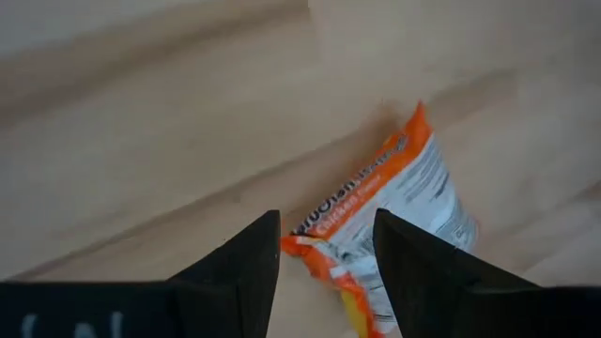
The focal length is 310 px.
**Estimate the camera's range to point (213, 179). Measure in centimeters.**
17.4 cm

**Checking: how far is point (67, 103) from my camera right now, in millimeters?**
143 mm

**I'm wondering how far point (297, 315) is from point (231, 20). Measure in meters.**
0.194 m

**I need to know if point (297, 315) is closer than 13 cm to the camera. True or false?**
false

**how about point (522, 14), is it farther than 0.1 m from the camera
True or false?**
true

